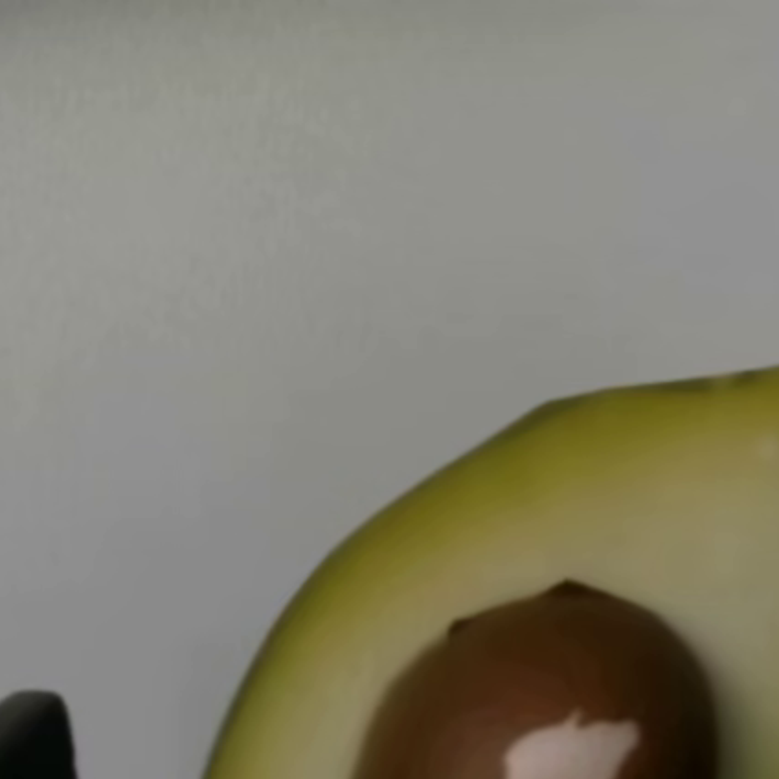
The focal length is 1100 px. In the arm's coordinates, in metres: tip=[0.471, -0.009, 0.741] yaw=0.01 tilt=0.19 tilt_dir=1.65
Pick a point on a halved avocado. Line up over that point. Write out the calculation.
Halved avocado: at (632, 605)
Where the gripper would land: (485, 732)
Gap right in the picture ≈ 0.015 m
Gap up in the picture ≈ 0.015 m
Picture right, in the arm's axes = (cos(yaw), sin(yaw)) = (cos(0.01), sin(0.01)) = (1.000, 0.010)
Picture up, in the arm's axes = (-sin(yaw), cos(yaw)) = (-0.010, 1.000)
Move = gap right · picture right + gap up · picture up = 0.015 · (1.000, 0.010) + 0.015 · (-0.010, 1.000) = (0.015, 0.015) m
Goal = tip + move = (0.471, -0.009) + (0.015, 0.015) = (0.486, 0.006) m
Distance to move = √(0.015² + 0.015²) = 0.021 m
Already lined up (within 0.02 m)? 0.021 ≥ 0.02, so no
